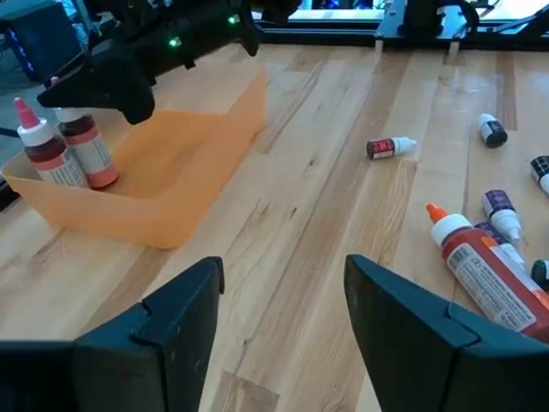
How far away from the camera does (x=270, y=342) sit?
0.252 meters

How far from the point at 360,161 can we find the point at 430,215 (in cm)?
10.8

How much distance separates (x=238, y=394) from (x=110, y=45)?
26.3cm

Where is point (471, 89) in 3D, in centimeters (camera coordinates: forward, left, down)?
(47.7, -24.5, -14.5)

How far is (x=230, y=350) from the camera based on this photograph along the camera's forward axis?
250mm

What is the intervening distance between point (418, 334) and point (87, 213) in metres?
0.310

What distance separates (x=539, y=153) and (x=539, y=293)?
0.672ft

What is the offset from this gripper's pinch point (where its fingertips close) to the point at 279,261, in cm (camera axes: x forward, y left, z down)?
(19.4, -0.1, 2.5)

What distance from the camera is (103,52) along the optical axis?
0.269 metres

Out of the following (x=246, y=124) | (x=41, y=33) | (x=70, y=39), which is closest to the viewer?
(x=246, y=124)

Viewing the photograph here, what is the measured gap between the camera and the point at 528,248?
0.956ft

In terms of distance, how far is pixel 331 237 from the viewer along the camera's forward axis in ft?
1.043

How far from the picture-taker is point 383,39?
0.582m

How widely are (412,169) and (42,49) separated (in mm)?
3297

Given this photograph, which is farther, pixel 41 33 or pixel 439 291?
pixel 41 33

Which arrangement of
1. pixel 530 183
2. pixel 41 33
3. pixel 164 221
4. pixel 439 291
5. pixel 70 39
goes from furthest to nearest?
1. pixel 70 39
2. pixel 41 33
3. pixel 530 183
4. pixel 164 221
5. pixel 439 291

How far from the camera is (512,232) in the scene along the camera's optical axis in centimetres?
28.8

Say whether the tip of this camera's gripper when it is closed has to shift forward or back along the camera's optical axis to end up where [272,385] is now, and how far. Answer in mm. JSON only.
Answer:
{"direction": "forward", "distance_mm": 121}

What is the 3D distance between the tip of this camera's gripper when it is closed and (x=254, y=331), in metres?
0.165

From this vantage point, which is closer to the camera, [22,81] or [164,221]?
[164,221]

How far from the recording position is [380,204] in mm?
342

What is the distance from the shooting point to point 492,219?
0.303m

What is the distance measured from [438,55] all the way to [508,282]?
1.418 feet

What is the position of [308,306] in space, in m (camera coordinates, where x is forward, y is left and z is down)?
(0.271, -0.024, 0.073)

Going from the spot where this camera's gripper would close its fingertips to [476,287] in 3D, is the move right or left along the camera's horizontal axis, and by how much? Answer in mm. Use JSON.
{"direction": "right", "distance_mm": 127}

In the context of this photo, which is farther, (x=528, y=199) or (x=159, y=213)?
(x=528, y=199)

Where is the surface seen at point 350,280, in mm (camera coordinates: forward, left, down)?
(100, -20, 20)
